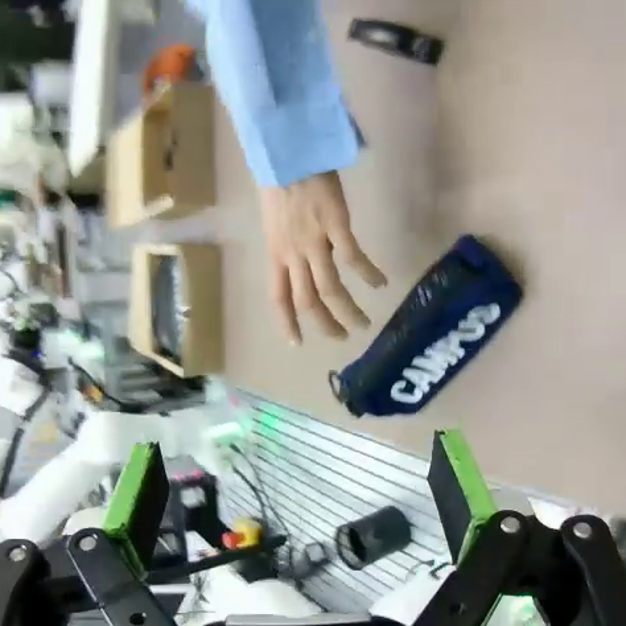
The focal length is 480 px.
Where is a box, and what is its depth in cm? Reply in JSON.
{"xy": [198, 357], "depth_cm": 88.4}
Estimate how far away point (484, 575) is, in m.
0.083
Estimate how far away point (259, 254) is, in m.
0.766
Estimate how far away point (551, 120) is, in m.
0.337
